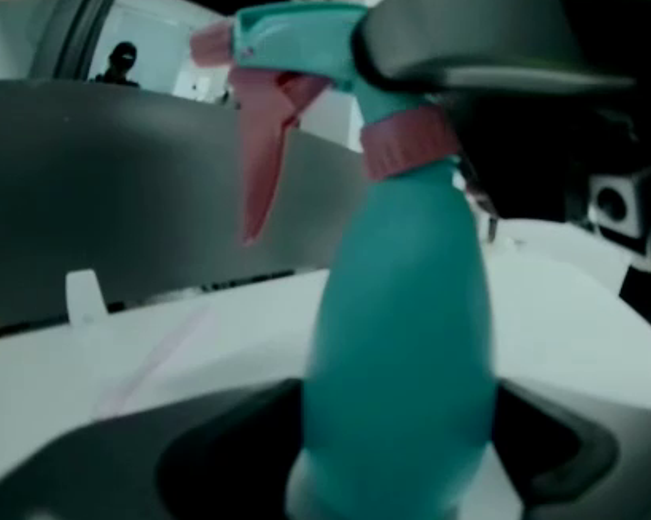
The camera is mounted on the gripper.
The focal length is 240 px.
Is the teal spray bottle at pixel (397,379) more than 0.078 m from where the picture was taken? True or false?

false

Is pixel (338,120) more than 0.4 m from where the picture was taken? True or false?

true

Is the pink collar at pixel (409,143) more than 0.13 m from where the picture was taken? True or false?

false

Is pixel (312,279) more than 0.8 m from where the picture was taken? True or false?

false

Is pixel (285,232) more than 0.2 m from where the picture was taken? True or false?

true

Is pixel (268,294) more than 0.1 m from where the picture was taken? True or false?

true

